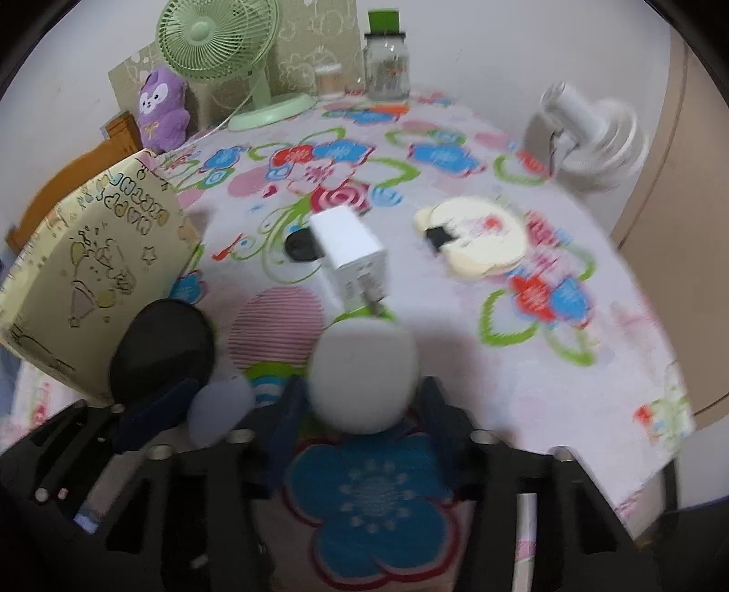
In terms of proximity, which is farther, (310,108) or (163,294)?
(310,108)

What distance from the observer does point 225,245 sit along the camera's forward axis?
7.91 inches

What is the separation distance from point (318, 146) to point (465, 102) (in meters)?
0.49

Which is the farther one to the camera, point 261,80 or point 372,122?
point 261,80

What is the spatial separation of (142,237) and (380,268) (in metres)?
0.16

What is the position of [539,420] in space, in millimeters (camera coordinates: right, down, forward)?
(87, 53, 111)

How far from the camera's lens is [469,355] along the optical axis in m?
0.14

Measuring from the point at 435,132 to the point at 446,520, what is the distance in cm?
38.2

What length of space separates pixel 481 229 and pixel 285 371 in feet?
0.50

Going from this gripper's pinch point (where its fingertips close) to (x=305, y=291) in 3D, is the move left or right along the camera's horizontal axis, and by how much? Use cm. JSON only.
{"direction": "left", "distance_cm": 3.5}

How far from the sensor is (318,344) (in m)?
0.12

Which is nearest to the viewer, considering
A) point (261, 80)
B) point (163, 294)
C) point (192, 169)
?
point (163, 294)

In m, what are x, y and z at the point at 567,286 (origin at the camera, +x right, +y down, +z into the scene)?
(0.139, -0.018, 0.152)

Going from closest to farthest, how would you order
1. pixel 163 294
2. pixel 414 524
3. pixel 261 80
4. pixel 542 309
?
pixel 414 524 → pixel 542 309 → pixel 163 294 → pixel 261 80

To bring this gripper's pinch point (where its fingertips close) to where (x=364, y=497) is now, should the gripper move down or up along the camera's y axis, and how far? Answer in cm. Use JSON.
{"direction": "down", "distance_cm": 4.3}

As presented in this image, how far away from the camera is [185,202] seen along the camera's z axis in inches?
10.11

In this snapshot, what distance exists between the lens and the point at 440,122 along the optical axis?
317 mm

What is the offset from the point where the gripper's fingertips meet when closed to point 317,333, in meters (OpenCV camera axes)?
(-0.025, -0.025, 0.021)

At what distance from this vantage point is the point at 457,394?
124 millimetres

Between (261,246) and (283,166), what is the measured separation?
130 mm

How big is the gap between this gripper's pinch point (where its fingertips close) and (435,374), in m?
0.04

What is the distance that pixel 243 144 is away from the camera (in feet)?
1.10

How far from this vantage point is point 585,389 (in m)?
0.11

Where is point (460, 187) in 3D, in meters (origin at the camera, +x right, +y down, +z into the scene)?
(0.087, -0.109, 0.217)

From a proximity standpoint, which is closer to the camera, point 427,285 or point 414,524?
point 414,524

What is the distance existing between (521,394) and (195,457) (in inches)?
5.57

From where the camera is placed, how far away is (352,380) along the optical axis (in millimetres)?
112
